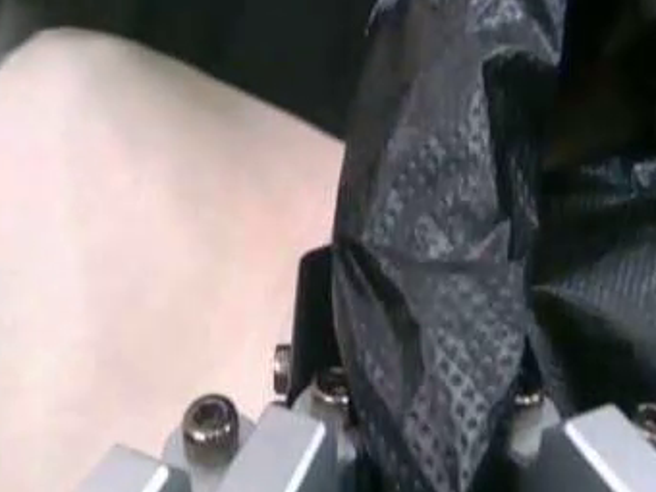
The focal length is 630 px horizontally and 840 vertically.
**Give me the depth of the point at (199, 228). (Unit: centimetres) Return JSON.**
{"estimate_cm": 39.8}

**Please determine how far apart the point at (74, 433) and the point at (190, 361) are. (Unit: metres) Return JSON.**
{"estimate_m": 0.086}

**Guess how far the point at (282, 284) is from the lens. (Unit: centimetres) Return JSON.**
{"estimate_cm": 44.9}

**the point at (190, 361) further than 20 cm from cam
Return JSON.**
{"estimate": true}

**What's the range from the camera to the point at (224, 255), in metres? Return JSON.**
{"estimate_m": 0.416}

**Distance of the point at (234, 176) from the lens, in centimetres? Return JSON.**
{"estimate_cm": 39.1}

